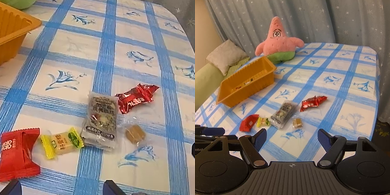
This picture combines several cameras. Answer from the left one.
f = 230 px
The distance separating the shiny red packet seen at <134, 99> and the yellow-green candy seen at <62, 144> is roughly 13.5 centimetres.
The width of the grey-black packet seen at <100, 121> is 3.8 centimetres.
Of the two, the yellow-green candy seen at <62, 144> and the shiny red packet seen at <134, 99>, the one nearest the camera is the yellow-green candy.
